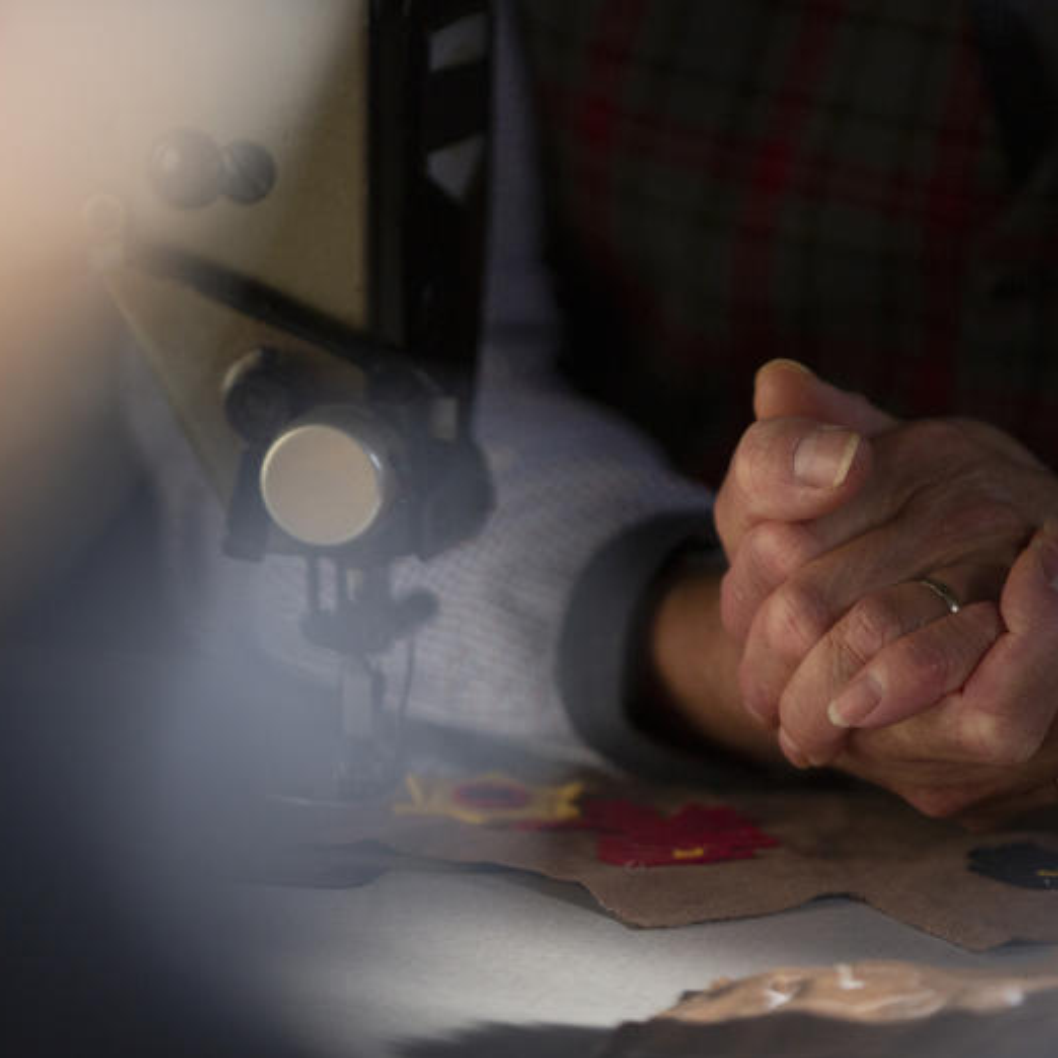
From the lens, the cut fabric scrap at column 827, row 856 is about 700 mm away.
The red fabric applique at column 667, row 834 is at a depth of 716 mm.
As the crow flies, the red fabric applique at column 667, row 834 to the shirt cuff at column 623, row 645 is 98 mm.
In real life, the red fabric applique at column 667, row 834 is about 62 mm long.
